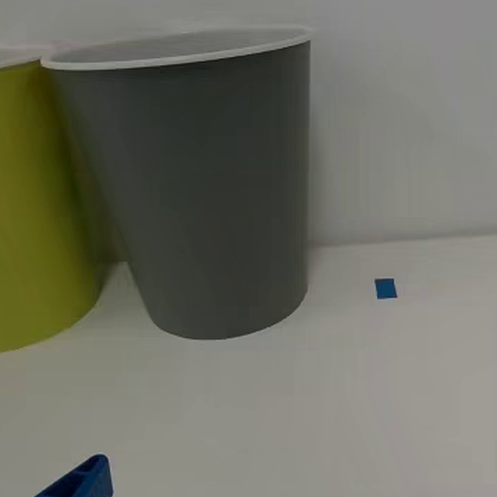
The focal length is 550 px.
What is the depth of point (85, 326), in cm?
51.4
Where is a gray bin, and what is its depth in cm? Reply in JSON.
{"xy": [205, 188], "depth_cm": 39.7}
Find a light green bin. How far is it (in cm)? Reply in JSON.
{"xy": [25, 210], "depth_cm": 43.5}
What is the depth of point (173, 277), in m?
0.444
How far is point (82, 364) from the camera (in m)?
0.460
